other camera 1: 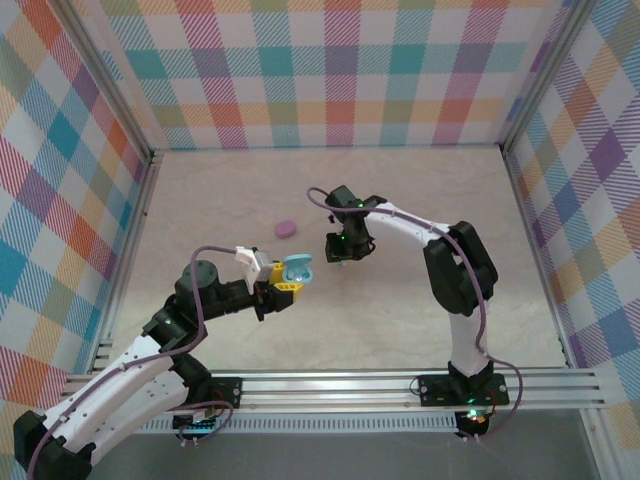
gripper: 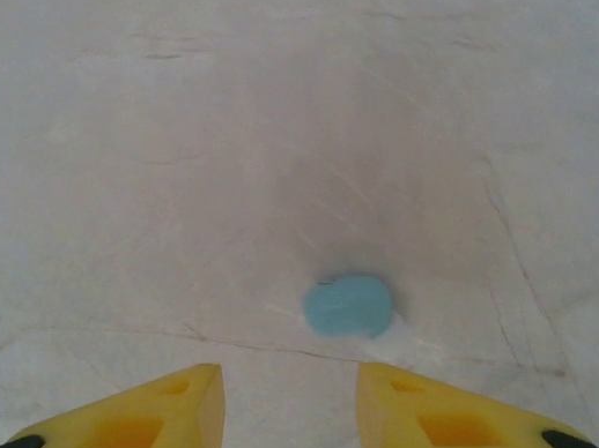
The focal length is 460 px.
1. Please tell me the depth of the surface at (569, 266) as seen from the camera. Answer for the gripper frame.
around 106 mm
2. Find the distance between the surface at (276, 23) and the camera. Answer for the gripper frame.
around 102 mm
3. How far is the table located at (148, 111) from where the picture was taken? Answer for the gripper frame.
around 116 mm
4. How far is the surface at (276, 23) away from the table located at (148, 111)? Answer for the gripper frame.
around 40 mm
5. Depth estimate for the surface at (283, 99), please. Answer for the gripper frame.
around 107 mm
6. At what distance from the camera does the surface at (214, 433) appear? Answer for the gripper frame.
around 84 mm
